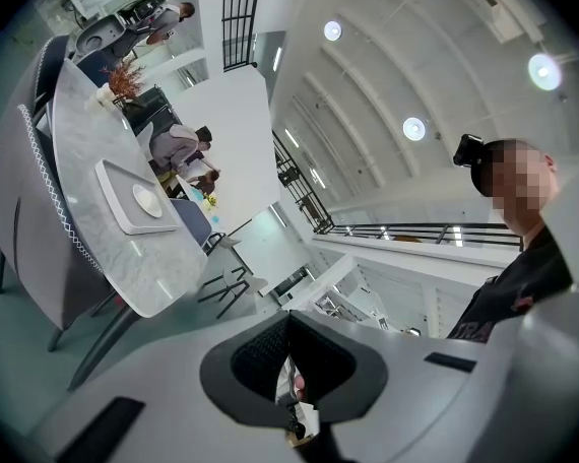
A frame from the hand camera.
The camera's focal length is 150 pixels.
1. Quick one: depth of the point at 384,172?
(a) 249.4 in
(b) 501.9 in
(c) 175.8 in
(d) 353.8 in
c
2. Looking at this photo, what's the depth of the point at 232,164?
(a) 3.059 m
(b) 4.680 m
a
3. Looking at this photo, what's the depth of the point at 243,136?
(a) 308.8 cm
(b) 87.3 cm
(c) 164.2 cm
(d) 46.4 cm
a
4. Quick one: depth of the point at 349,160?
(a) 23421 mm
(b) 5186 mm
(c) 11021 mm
b
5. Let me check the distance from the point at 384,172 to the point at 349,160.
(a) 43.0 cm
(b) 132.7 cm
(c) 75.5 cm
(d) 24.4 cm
b
